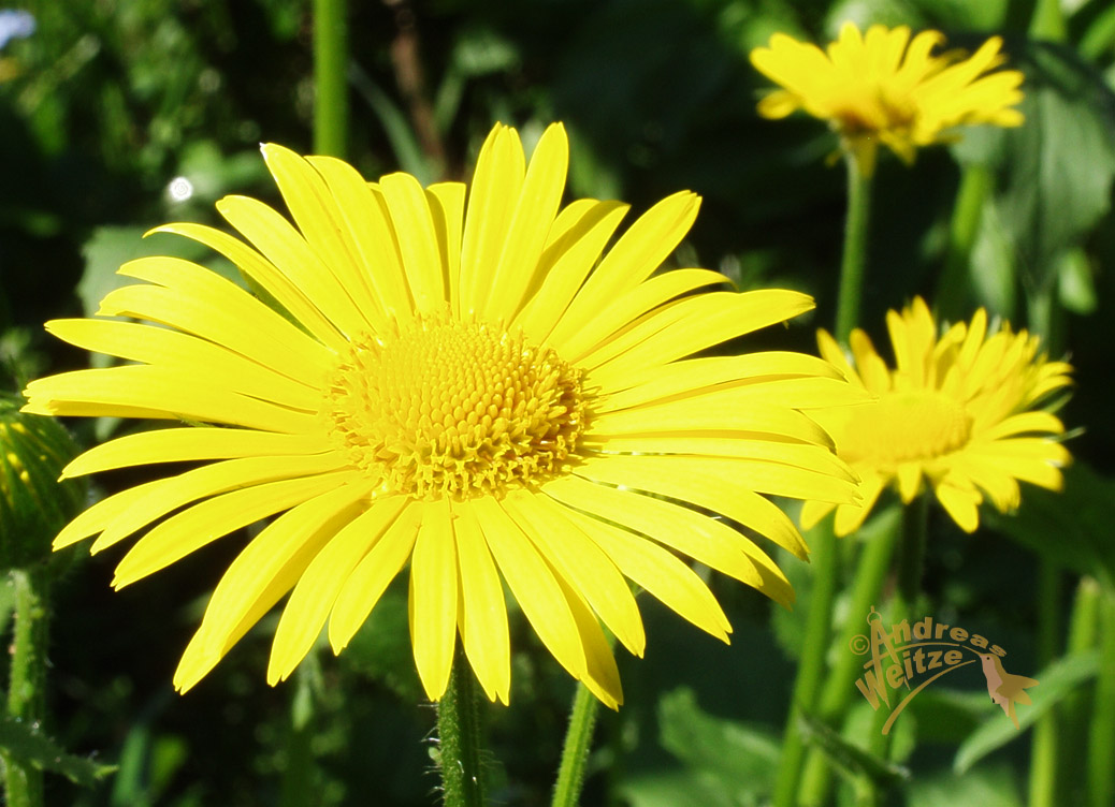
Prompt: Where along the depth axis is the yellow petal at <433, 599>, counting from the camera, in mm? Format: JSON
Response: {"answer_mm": 118}

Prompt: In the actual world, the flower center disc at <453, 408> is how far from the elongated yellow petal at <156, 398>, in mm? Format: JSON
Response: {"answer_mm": 26}

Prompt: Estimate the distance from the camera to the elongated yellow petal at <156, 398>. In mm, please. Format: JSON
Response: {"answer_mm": 124}

